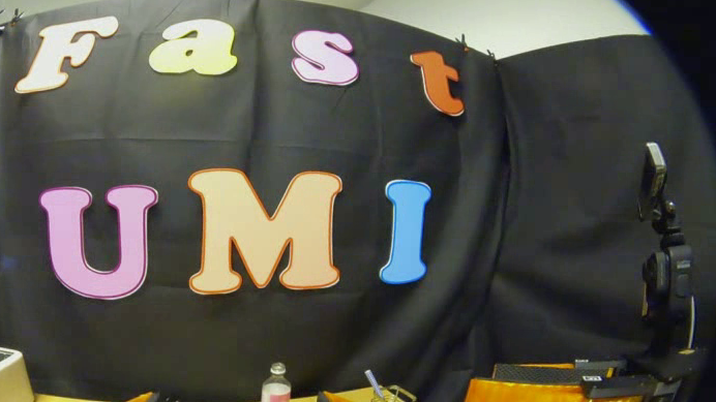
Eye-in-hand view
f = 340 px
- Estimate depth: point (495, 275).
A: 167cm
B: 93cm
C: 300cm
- B
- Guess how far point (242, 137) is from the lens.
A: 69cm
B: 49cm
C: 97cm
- A
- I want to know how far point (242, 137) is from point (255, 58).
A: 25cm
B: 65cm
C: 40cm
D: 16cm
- A
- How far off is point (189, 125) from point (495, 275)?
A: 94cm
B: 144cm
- A
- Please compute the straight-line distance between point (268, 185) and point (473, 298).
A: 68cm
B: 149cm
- A
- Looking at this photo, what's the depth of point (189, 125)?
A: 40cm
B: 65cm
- B
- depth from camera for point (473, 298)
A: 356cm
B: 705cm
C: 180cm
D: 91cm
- D
